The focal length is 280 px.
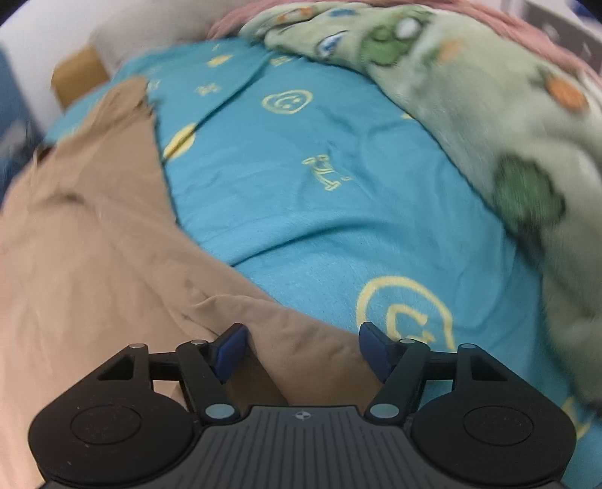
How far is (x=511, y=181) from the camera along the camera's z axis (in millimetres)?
174

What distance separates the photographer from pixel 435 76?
233 mm

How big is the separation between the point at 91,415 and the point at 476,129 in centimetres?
30.3

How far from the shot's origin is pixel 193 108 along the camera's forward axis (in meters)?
0.352

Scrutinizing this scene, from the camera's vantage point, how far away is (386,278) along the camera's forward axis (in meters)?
0.177

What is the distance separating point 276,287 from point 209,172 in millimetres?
152

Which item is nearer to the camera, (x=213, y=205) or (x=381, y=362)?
(x=381, y=362)

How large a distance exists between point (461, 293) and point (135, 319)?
0.220 metres

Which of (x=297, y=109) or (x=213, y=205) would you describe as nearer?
(x=213, y=205)

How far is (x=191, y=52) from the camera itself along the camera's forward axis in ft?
2.013

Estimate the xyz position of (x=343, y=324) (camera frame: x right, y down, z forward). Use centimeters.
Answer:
(2.2, 3.5, 15.4)

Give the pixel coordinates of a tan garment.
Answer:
(94, 240)

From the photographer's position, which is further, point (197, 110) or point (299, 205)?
point (197, 110)

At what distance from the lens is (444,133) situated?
252mm

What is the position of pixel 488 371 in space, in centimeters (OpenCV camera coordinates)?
(6.2, 3.6, 7.3)

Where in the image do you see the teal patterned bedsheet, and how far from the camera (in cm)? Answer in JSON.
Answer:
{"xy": [301, 195], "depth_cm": 22.7}

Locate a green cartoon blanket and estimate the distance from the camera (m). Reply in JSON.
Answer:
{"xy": [489, 124], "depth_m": 0.181}

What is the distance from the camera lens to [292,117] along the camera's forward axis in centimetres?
34.1

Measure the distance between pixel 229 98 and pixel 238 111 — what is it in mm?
56

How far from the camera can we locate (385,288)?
0.171m
